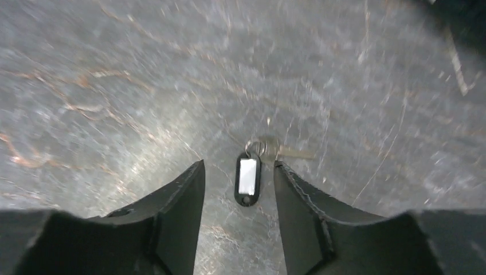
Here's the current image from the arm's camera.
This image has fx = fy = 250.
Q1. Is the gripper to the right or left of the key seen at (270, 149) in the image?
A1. left

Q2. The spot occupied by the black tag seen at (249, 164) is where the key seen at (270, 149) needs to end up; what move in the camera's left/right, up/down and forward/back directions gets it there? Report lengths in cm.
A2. 2 cm left / 1 cm down / 1 cm back

